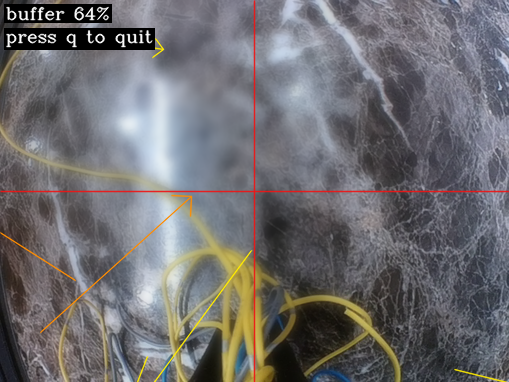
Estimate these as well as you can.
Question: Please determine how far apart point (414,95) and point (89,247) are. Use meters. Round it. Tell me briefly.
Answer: My estimate is 0.17m.

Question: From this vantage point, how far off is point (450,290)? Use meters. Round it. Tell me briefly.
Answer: That's 0.09m.

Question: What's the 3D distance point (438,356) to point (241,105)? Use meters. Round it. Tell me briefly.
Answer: Estimated: 0.15m.

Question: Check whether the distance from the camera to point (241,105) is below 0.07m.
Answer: No.

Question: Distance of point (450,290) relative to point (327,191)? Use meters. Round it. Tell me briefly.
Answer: Best guess: 0.08m.

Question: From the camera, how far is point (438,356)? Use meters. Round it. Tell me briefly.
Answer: Maybe 0.09m.

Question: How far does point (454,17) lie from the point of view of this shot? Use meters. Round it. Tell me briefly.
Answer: Maybe 0.10m.

